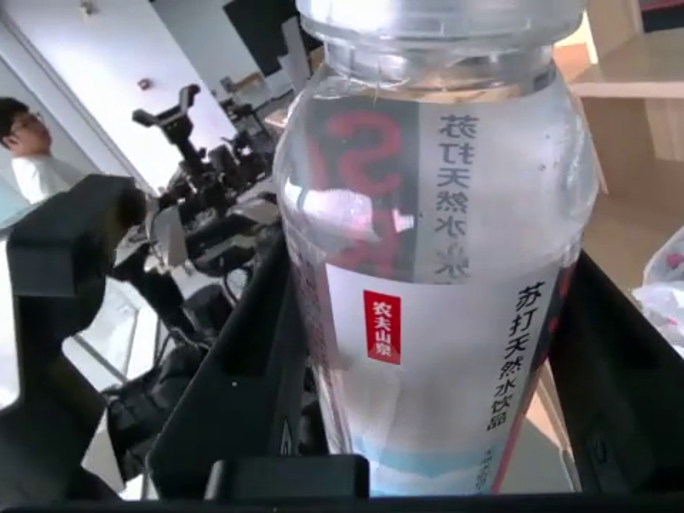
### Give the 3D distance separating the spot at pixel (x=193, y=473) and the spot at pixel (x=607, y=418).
They're about 6.7 cm apart.

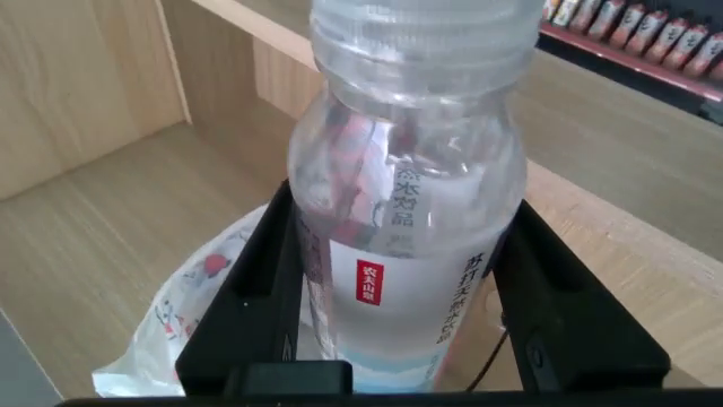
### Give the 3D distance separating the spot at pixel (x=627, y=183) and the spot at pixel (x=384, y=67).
They're about 27.8 cm apart.

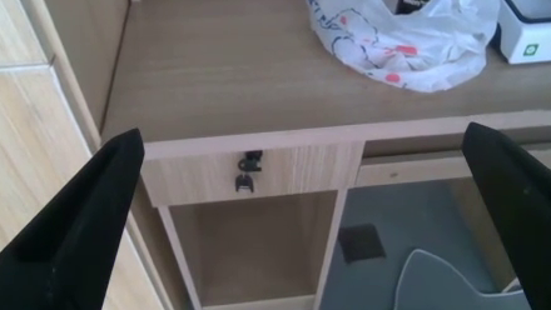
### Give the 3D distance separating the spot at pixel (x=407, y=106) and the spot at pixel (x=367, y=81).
They're about 6.4 cm apart.

